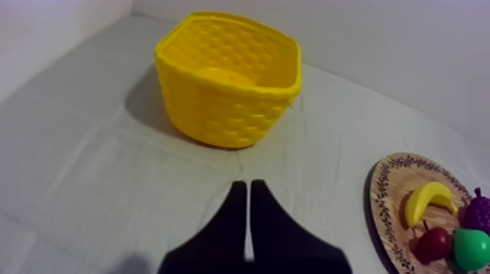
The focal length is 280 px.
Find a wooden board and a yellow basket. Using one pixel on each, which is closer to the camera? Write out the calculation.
Wooden board: at (380, 211), depth: about 36.2 cm
Yellow basket: at (219, 110), depth: about 32.8 cm
Comparison: 32.8 < 36.2
Answer: yellow basket
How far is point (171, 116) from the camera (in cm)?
37.3
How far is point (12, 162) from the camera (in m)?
0.27
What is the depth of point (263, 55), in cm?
49.0
